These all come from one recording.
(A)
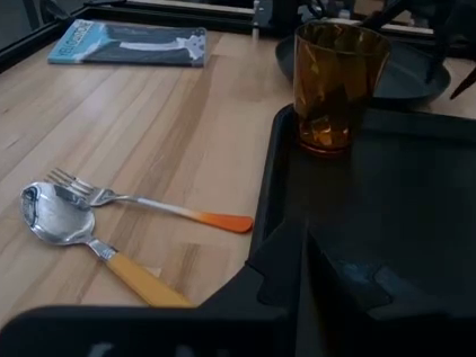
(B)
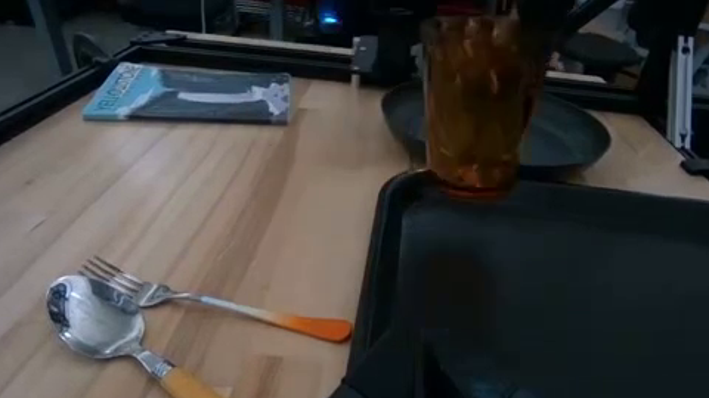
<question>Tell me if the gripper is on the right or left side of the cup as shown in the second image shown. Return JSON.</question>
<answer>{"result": "left"}</answer>
